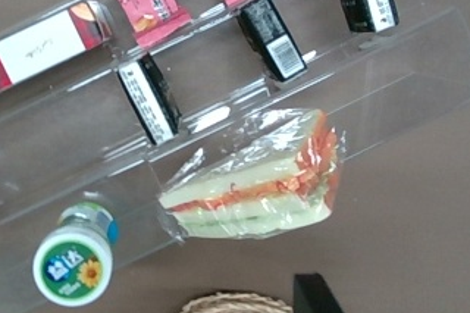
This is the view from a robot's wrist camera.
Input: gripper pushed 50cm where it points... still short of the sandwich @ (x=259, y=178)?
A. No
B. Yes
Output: A
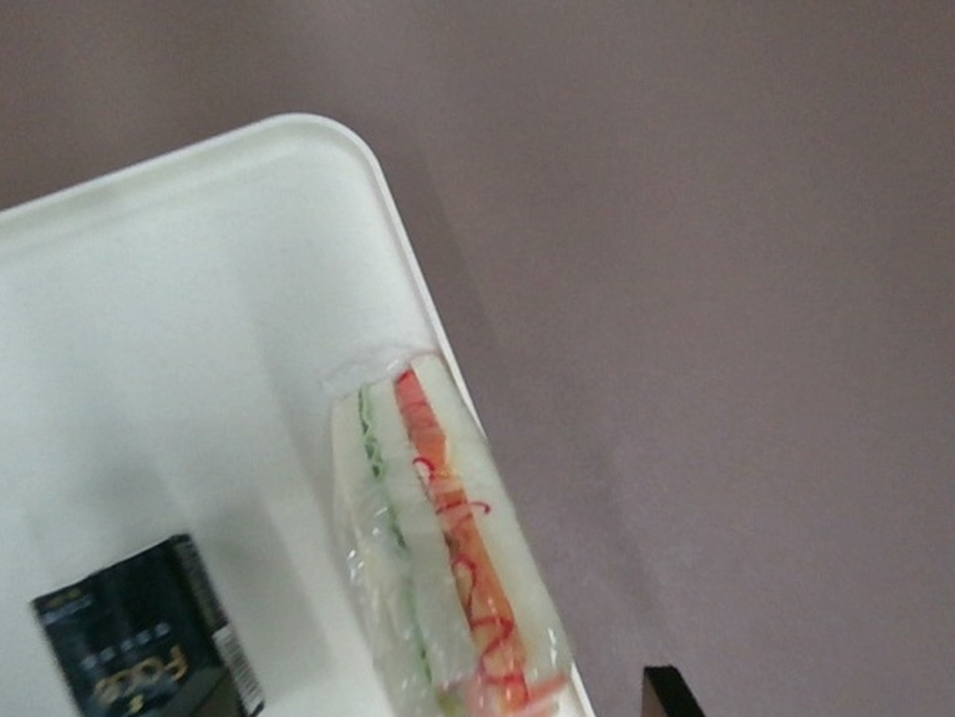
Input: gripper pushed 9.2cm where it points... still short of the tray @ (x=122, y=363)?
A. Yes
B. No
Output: A
